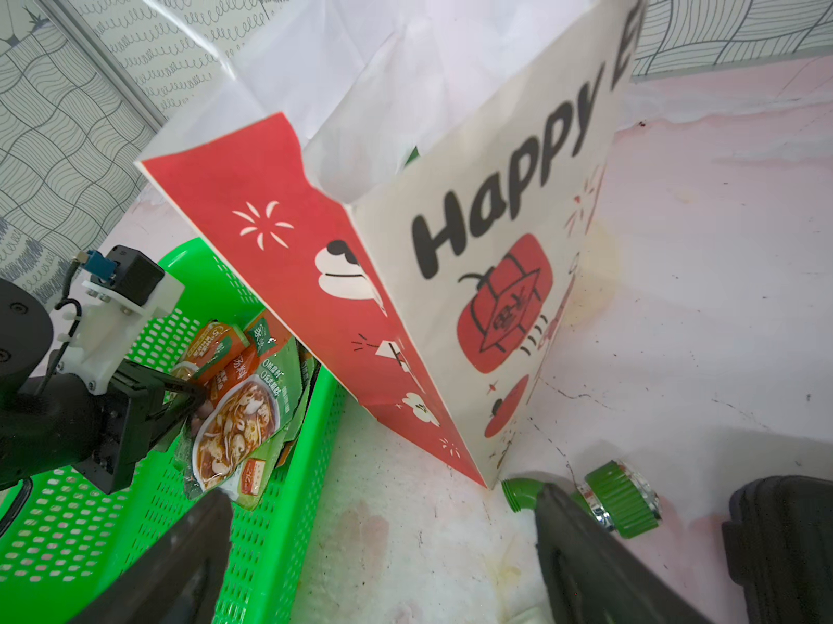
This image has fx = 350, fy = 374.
**Question:** Splitting the image down the middle and listing items per half, on which half's list, right or left, does the green basket at (78, 536) not appear?
**Answer:** right

**Question:** Which direction, left or right, would a camera pan that heads toward the green basket at (78, 536)?
**Answer:** left

